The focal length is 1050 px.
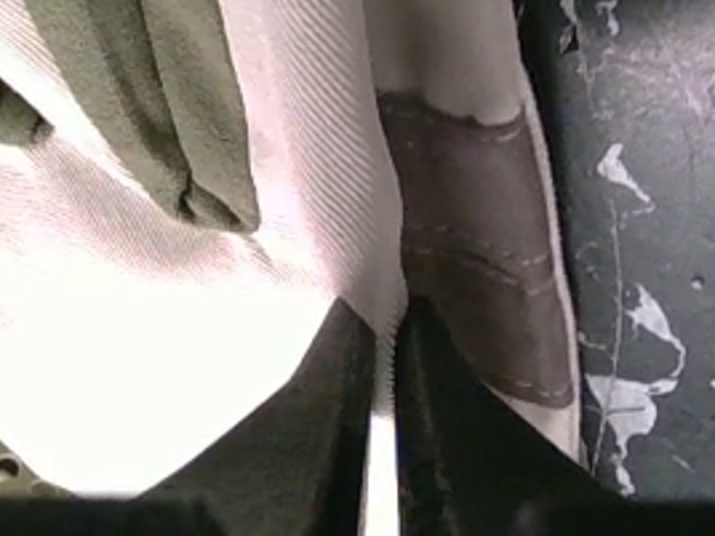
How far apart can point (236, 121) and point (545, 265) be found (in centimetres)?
6.4

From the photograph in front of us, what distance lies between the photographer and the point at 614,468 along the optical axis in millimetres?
224

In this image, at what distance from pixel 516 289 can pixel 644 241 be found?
0.073 ft

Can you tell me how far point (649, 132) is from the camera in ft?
0.497

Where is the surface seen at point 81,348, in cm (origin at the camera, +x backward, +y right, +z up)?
(-17.7, -4.6, -1.3)

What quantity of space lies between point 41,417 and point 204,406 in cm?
4.0

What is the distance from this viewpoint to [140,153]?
5.28 inches

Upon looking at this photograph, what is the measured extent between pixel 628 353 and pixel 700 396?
0.60 inches

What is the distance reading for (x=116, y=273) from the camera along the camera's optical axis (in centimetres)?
16.0

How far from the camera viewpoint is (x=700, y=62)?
0.139m

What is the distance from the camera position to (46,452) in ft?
0.681

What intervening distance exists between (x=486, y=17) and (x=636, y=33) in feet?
0.073

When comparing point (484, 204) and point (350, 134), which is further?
point (484, 204)

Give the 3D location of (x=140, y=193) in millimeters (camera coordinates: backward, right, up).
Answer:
(-146, -30, 11)

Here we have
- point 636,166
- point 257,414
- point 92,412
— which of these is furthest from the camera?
point 92,412

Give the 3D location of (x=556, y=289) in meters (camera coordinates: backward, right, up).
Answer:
(-0.177, 0.034, -0.003)

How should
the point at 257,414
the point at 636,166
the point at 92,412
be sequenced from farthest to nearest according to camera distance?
the point at 92,412 > the point at 636,166 > the point at 257,414

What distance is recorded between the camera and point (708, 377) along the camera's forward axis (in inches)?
7.37

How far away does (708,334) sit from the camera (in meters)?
0.179

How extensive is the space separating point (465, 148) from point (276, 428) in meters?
0.069

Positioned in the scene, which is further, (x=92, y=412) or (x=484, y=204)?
(x=92, y=412)

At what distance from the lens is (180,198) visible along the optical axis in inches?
5.52
